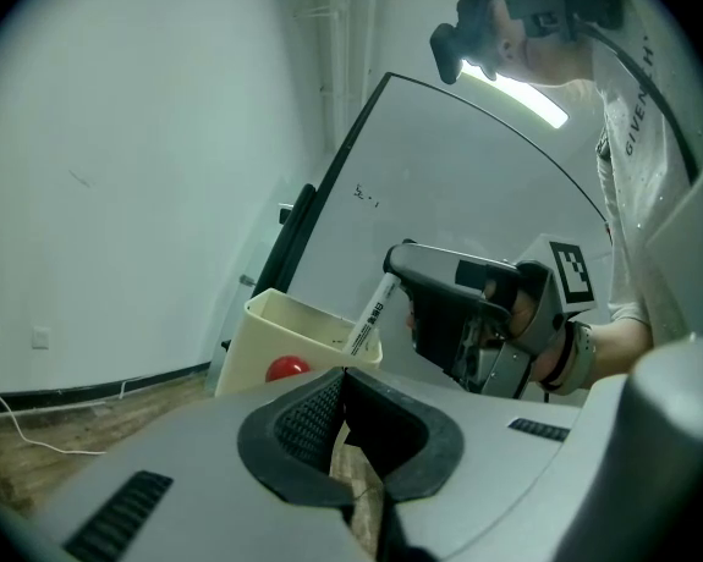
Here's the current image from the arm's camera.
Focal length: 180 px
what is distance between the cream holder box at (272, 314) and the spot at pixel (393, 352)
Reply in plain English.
Best guess: 16.4 cm.
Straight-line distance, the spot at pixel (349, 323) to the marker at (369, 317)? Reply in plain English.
Roughly 4.8 cm.
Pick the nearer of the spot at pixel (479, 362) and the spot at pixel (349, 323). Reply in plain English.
The spot at pixel (479, 362), it seems.
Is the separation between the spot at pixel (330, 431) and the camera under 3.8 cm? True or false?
false
